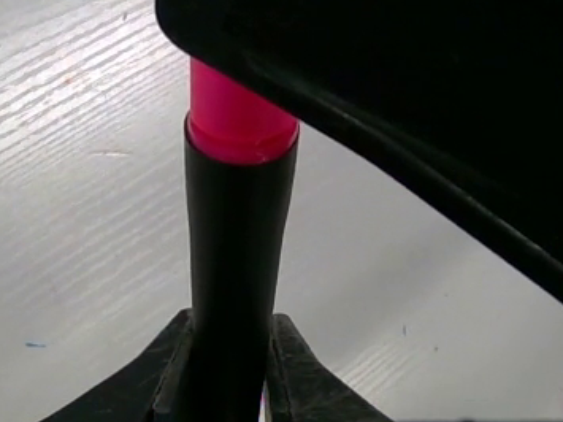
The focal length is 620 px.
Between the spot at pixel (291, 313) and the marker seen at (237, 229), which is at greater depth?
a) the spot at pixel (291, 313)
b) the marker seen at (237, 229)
a

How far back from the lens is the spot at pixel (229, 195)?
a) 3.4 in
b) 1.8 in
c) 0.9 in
a

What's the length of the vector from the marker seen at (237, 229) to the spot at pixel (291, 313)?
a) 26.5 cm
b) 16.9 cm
b

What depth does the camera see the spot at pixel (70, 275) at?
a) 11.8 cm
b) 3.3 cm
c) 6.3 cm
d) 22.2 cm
d

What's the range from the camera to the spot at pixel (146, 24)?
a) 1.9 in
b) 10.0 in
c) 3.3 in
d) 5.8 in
b

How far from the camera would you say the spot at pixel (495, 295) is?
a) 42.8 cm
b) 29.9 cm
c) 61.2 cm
b

